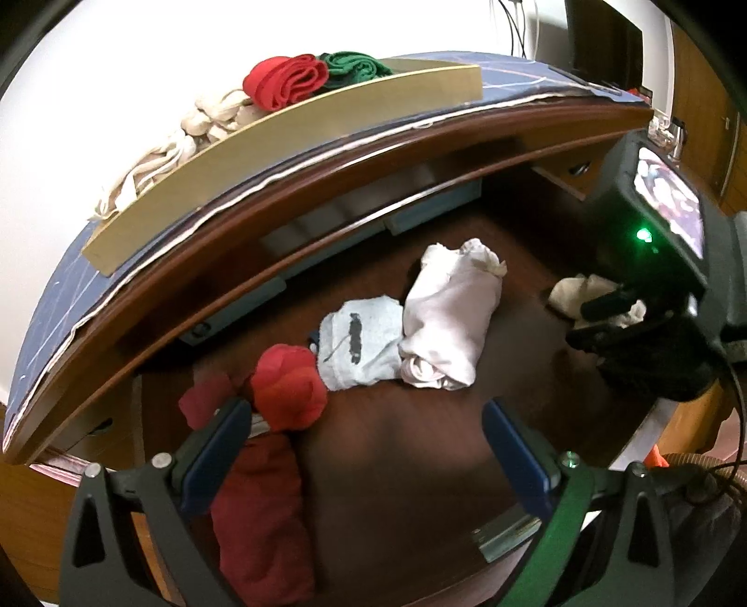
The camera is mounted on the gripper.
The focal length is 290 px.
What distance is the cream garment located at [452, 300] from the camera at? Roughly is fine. 21 centimetres
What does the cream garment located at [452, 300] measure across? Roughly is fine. 7 centimetres
